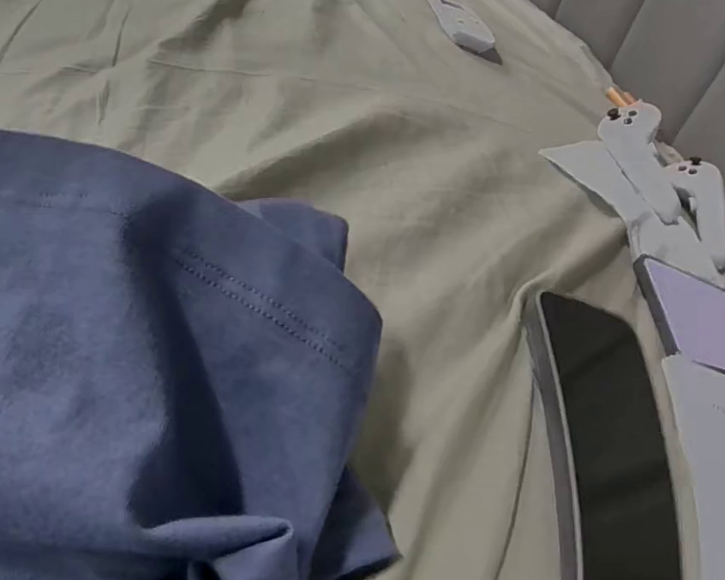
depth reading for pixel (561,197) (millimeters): 310
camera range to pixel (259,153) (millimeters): 223
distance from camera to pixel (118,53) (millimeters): 253
